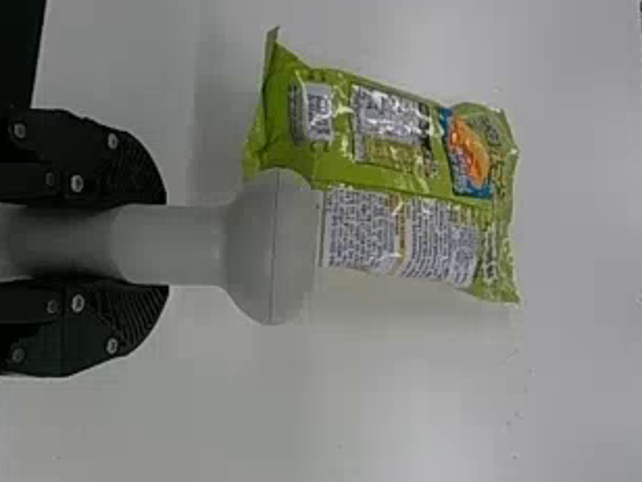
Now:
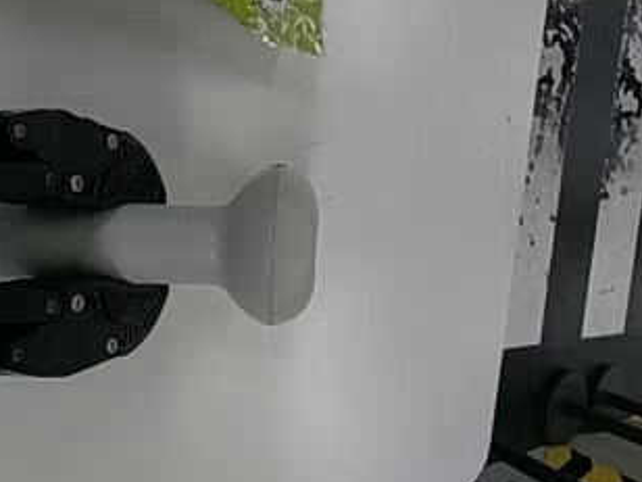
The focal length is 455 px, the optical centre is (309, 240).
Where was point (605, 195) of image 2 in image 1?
out of view
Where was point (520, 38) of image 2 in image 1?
[640, 237]
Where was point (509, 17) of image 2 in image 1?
[629, 224]
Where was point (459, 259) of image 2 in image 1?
[626, 421]
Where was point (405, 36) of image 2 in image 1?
[559, 261]
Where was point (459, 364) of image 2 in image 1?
out of view
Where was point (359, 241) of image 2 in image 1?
[549, 417]
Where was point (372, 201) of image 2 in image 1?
[554, 386]
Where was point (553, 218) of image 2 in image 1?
out of view
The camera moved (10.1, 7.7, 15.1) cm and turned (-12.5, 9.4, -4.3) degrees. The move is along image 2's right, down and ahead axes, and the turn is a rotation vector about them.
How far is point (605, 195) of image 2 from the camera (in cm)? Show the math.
Match in image 1: out of view, so can't triangulate
Estimated depth ≈ 197.3 cm
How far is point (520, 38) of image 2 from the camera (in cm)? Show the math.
Match in image 1: (640, 237)
Lens distortion: small
With the camera's turn undone = (640, 237) rotated by (12.5, -9.4, 4.3) degrees = (545, 162)
Shift in y = 162 - 38 = 124 px
Pixels from centre = 162 - 240 = -78 px
Depth = (focal length · move down - pixels from centre · move ahead) / shift = (455 · 7.7 - (-78) · 15.1) / 124 = (3503.5 - (-1177.8)) / 124 = 4681.3 / 124 = 37.8 cm
